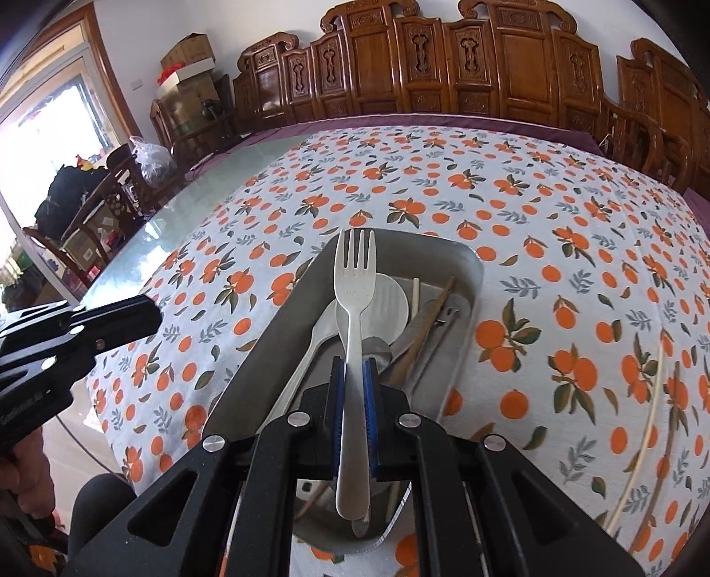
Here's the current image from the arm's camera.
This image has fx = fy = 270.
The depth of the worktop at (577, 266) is 20.6 cm.
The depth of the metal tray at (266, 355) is 17.8 cm.
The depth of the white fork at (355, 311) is 15.2 cm.
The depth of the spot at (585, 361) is 15.2 cm.
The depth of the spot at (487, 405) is 16.0 cm.
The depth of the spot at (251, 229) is 37.6 cm.
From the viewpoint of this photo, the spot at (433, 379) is 18.1 cm away.
